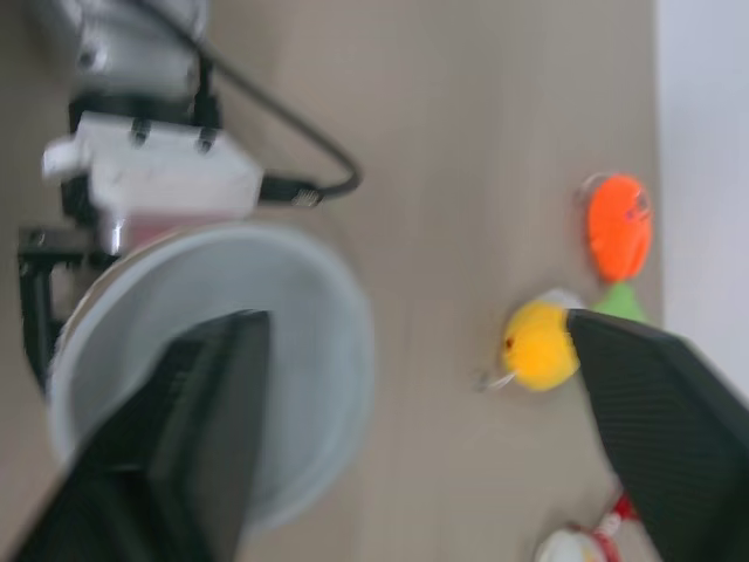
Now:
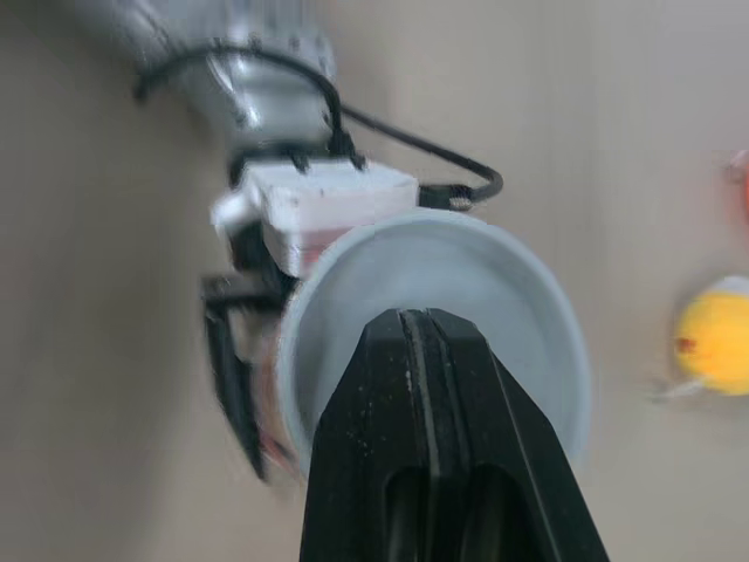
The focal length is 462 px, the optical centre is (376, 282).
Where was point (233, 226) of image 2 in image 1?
[64, 176]
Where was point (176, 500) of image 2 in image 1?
out of view
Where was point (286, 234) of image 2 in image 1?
[104, 211]
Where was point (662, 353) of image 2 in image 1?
[491, 349]
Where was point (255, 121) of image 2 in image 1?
[104, 62]
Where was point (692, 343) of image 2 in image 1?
[514, 344]
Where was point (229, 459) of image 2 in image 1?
[33, 423]
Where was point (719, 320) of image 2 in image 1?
[538, 327]
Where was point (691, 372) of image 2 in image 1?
[509, 369]
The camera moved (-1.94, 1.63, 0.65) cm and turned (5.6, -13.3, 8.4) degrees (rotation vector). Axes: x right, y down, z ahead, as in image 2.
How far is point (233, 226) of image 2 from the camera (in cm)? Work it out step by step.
In image 1: (64, 176)
Lens distortion: small
With the camera's turn undone = (64, 176) rotated by (-5.6, 13.3, -8.4) degrees = (196, 265)
Disparity in y = 265 - 226 = 39 px
Pixels from centre = 265 - 282 = -17 px
Depth = (focal length * move down - pixels from centre * move ahead) / disparity = (462 * 1.63 - (-17) * 0.65) / 39 = (753.06 - (-11.05)) / 39 = 764.11 / 39 = 19.6 cm
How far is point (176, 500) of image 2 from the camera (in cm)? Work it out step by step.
In image 1: out of view, so can't triangulate
Estimated depth ≈ 18.3 cm
